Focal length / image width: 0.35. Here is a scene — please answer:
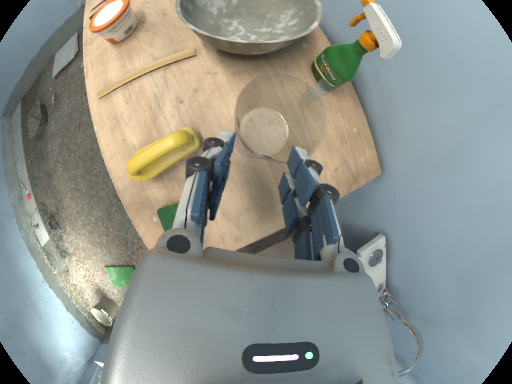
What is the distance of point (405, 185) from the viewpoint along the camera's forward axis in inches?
12.78

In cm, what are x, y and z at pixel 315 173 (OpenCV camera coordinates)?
(4.1, -1.3, 11.8)

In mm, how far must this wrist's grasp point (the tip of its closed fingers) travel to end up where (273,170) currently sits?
215

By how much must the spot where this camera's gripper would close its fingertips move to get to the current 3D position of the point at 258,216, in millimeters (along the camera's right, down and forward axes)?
(3, 68, 225)

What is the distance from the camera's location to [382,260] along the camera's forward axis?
48.7 cm

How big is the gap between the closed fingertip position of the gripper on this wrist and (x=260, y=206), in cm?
22.6

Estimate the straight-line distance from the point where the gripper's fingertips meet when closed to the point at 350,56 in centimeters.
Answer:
26.8

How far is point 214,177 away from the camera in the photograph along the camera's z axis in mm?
103

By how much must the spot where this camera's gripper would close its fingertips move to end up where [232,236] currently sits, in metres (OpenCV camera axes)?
(-0.053, 0.112, 0.226)

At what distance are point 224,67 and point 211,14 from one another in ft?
0.486

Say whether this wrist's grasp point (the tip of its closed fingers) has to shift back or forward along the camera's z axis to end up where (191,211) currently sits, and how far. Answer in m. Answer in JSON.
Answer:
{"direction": "back", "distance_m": 0.084}

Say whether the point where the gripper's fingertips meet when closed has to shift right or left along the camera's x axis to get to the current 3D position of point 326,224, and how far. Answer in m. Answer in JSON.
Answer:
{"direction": "right", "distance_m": 0.032}

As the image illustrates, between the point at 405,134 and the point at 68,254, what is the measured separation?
105.44 inches

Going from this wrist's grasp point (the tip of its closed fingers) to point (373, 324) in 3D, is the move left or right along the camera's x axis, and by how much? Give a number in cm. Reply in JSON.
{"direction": "right", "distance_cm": 3.4}

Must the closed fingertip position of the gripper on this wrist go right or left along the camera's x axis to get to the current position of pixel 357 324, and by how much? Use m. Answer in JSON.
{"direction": "right", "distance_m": 0.028}

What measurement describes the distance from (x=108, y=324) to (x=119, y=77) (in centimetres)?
232.1

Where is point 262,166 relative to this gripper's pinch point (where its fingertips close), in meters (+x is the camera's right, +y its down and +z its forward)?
(0.011, -0.035, 0.206)

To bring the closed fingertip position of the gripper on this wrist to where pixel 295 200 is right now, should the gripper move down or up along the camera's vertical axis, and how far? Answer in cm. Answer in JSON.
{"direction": "down", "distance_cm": 2.3}

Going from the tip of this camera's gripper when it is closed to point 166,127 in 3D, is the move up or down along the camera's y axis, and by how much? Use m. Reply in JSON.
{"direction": "up", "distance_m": 0.114}

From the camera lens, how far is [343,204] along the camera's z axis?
2.321ft
